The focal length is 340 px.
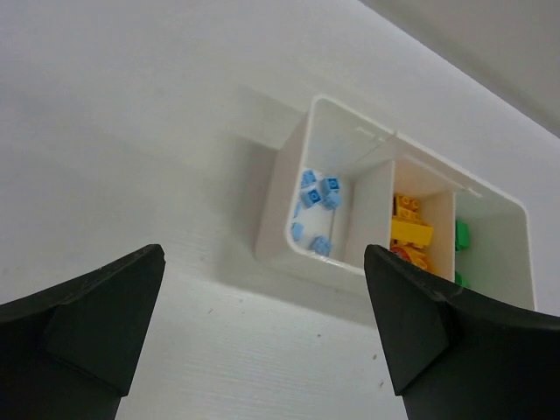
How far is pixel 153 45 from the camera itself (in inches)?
13.14

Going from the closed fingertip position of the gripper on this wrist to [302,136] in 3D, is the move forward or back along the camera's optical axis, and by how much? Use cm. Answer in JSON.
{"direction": "forward", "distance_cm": 13.0}

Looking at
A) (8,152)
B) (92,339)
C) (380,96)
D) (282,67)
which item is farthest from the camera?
(380,96)

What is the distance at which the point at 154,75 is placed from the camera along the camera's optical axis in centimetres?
32.5

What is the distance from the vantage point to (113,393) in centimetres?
10.5

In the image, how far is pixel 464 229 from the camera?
41.4 centimetres

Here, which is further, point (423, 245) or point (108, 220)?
point (423, 245)

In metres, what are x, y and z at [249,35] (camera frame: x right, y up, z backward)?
(-0.037, 0.207, -0.393)

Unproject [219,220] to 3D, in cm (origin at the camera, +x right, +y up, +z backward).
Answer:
(-5.8, -0.6, -31.5)

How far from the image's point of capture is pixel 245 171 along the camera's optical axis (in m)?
0.342

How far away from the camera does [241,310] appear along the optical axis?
302 mm

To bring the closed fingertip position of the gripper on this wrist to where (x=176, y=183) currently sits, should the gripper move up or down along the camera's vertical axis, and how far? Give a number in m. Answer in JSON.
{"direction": "up", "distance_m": 0.045}

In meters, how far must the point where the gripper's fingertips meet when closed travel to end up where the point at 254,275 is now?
0.172

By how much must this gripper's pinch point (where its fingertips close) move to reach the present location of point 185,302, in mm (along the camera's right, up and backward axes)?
(-74, -56, -133)

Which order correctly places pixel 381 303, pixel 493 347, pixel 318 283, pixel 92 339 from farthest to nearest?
pixel 318 283 → pixel 381 303 → pixel 92 339 → pixel 493 347

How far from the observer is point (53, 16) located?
0.298m

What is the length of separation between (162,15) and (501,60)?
54.1 centimetres

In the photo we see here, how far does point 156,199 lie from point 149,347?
4.72 inches

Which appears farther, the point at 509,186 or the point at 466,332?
the point at 509,186

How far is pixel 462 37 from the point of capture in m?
0.543

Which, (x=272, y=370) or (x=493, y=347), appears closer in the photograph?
(x=493, y=347)

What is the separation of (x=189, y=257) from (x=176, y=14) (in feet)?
0.842

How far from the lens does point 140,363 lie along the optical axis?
256 millimetres

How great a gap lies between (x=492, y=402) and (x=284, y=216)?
0.192 meters

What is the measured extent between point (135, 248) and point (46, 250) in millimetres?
60

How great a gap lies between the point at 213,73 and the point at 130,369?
0.313 meters

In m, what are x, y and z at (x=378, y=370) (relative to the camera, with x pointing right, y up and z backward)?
(0.099, -0.159, -0.348)
